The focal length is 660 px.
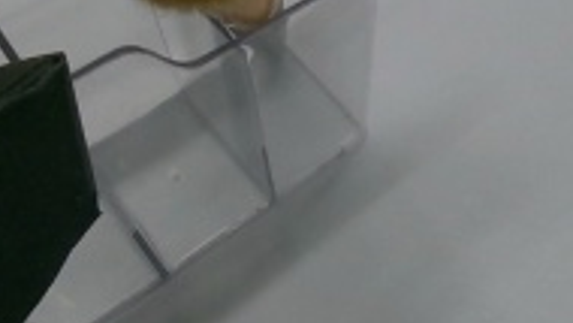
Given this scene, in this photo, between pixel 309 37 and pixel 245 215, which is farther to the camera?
pixel 245 215

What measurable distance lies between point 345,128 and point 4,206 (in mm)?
153

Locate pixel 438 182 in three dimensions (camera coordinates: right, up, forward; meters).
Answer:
(0.053, -0.007, 0.221)

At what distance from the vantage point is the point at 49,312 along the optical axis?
209mm

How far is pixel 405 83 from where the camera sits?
0.242 m

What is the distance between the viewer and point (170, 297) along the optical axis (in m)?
0.210

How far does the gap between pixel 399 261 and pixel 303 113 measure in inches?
2.30

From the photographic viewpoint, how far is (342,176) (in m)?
0.226

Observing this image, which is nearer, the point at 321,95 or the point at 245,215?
the point at 321,95

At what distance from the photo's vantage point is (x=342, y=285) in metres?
0.207

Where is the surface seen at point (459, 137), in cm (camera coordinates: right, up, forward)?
(6.2, 0.9, 22.9)

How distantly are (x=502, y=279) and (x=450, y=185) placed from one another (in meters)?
0.036

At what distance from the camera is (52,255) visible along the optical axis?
0.085m

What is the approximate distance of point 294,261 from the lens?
21.2 centimetres

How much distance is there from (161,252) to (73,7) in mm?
114

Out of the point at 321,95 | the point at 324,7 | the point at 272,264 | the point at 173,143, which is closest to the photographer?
the point at 324,7

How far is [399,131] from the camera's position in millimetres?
232
